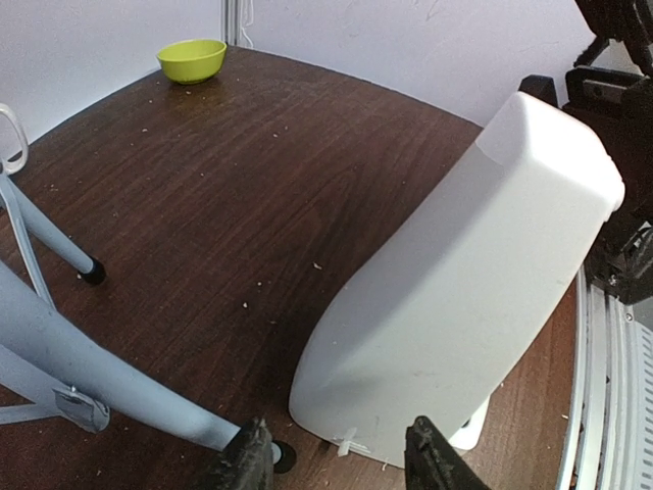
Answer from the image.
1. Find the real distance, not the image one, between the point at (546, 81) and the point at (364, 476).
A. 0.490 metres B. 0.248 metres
B.
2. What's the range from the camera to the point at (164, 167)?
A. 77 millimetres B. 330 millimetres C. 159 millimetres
B.
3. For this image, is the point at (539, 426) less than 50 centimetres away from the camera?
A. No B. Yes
B.
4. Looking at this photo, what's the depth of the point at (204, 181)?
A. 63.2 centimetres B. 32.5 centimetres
B.
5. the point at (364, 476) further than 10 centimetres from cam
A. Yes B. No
A.
